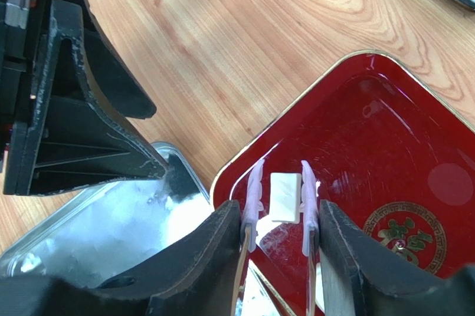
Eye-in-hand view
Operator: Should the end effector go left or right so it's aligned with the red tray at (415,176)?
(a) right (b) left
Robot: (a) right
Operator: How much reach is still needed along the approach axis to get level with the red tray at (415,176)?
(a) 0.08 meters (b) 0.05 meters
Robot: (a) 0.08 meters
